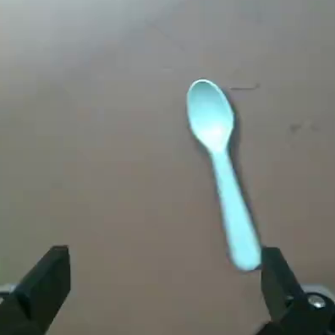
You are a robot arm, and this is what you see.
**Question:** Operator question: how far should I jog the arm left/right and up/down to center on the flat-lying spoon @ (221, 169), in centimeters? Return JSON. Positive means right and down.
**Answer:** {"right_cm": 3.7, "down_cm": -1.3}

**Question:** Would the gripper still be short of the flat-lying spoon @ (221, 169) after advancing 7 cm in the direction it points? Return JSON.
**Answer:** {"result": true}

